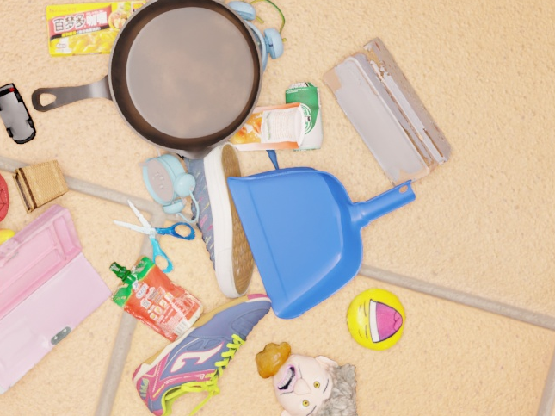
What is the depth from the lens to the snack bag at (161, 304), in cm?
119.9
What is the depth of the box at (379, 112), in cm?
120.6
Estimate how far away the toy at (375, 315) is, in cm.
121.0
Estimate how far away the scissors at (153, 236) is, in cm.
120.1
